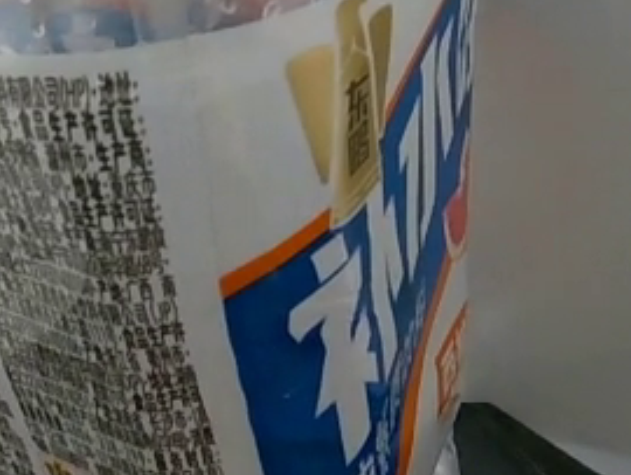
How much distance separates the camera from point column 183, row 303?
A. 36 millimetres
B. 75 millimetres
B. 75 millimetres
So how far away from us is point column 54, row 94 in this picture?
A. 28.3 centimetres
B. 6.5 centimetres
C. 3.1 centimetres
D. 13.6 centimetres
B. 6.5 centimetres
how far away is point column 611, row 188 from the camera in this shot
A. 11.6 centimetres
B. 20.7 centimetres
A. 11.6 centimetres
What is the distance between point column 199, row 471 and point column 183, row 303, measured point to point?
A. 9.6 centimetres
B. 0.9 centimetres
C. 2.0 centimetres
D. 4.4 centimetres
C. 2.0 centimetres
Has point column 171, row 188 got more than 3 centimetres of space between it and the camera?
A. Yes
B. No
A. Yes
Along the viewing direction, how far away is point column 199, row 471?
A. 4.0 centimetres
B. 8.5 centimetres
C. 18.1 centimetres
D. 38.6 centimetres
B. 8.5 centimetres
